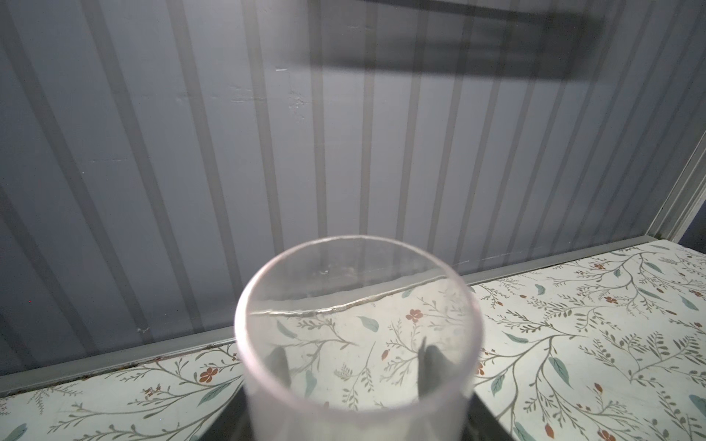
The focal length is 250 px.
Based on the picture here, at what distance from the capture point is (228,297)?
1.057 feet

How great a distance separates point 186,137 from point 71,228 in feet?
0.461

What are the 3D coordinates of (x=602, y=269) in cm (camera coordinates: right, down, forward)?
(42.6, 7.8, 42.1)

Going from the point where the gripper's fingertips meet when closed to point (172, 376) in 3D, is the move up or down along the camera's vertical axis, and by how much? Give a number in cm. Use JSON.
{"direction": "down", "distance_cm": 10.1}

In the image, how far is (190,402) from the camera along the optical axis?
23.5 centimetres

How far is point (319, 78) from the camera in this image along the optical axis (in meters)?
0.251

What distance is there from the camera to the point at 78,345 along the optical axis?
0.287m

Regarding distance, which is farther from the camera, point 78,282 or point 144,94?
point 78,282

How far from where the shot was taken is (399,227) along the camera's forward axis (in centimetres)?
35.8

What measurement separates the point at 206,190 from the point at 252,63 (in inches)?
5.05

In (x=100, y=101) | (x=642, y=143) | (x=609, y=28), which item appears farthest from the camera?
(x=642, y=143)

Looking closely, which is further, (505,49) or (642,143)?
(642,143)

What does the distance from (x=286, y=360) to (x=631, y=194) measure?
712mm

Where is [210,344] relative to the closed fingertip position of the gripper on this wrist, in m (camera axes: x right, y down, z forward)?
(-0.168, 0.086, 0.197)

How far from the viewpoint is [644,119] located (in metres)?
0.413

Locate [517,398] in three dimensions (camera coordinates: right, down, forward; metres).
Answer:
(0.161, 0.164, 0.242)

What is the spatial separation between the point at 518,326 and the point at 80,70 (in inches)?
20.01

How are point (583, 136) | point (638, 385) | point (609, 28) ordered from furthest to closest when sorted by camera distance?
point (583, 136)
point (609, 28)
point (638, 385)

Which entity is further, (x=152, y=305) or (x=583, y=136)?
(x=583, y=136)

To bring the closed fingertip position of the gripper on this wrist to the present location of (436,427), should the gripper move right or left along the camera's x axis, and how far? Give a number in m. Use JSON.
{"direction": "right", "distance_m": 0.017}

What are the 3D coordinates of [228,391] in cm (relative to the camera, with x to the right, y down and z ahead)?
(-12.3, 15.9, 24.4)

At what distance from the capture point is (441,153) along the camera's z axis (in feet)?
1.074

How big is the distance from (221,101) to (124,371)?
282 millimetres

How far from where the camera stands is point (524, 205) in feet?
1.357

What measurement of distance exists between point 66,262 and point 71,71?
0.174m

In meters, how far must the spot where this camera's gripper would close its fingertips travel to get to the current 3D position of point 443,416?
0.051

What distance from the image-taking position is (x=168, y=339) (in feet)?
1.040
